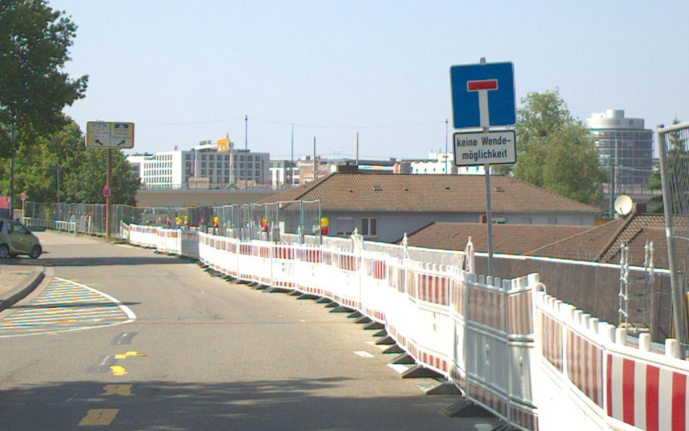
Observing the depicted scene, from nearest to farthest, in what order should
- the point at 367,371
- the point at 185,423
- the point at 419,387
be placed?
the point at 185,423, the point at 419,387, the point at 367,371

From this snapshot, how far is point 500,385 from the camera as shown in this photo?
17293 mm

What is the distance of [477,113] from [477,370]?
285 cm

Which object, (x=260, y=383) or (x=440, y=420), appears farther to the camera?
(x=260, y=383)

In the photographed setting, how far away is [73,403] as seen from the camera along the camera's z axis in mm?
19468

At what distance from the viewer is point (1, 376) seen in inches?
918

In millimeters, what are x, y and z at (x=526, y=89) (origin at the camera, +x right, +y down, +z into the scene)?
(1682, -1156, 21187)

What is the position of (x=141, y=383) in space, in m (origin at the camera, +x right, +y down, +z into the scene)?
(-1.93, 1.59, 21.80)

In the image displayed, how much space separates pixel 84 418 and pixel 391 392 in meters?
3.69

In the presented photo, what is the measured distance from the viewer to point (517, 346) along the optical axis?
16.4 meters

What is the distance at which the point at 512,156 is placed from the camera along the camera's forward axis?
21217mm

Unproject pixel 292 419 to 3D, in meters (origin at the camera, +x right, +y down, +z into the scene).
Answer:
(-0.41, 1.58, 17.82)

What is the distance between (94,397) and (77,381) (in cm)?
185

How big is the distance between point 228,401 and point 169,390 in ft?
5.47

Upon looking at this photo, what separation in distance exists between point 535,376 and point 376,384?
6203mm

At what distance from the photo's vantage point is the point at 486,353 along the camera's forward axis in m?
17.9

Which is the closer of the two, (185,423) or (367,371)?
(185,423)

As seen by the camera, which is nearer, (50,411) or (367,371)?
(50,411)

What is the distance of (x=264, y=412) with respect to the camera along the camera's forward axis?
18.5 metres

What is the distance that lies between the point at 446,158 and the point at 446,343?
1827 millimetres

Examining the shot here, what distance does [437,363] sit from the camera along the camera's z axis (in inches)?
854

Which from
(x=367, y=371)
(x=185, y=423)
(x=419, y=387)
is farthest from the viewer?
(x=367, y=371)

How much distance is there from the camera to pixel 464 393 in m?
19.9
